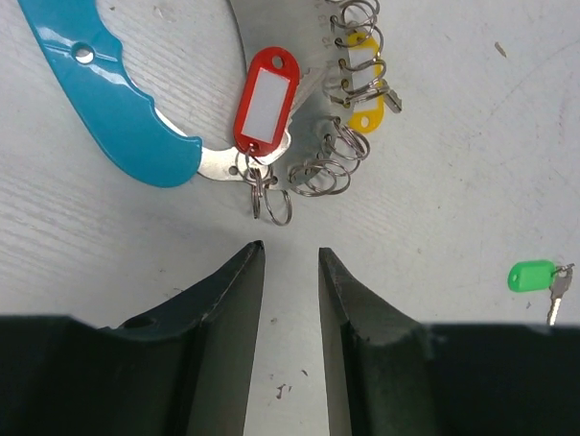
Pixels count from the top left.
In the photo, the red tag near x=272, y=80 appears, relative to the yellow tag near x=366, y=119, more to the left.
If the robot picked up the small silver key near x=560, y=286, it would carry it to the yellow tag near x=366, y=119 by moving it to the left in the frame.
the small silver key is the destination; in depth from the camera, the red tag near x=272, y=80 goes farther
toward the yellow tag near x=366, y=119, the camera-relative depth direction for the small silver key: closer
